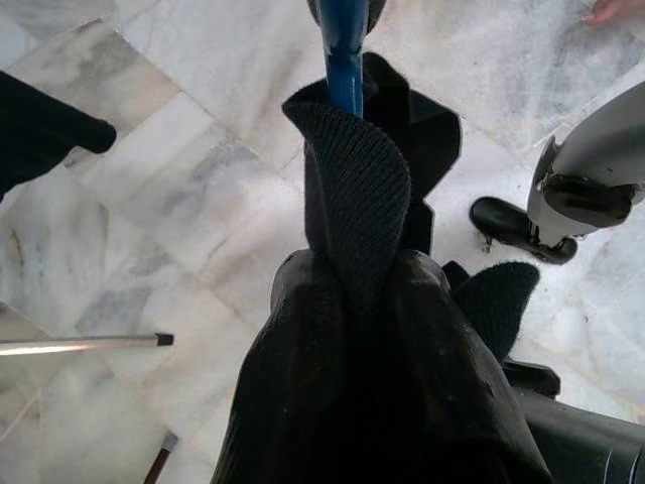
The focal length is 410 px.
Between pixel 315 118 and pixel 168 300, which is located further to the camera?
pixel 168 300

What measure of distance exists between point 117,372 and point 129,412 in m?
0.086

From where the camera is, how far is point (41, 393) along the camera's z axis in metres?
0.865

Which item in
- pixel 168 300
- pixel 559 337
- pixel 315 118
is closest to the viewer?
pixel 315 118

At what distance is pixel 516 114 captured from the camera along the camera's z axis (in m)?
0.753

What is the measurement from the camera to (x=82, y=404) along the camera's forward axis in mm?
848

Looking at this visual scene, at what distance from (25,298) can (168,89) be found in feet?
1.850

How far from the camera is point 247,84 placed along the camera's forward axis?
2.811ft

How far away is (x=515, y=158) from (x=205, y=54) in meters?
0.678

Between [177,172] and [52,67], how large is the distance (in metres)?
0.423

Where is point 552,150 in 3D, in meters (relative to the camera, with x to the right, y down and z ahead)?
(0.228, -0.093, 0.406)

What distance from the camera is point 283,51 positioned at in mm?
854

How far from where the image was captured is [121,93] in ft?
2.965

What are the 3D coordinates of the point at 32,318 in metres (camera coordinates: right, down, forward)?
(-0.648, 0.166, 0.887)

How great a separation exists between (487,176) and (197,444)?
764mm

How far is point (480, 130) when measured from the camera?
2.506 ft

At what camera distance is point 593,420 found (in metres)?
0.248

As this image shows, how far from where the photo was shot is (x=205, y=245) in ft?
2.738

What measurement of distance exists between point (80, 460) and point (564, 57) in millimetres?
1252

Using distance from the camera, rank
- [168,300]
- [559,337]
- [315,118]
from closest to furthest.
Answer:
[315,118] → [559,337] → [168,300]

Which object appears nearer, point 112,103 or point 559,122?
point 559,122

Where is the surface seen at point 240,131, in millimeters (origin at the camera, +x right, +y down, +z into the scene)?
(-180, -233, 848)
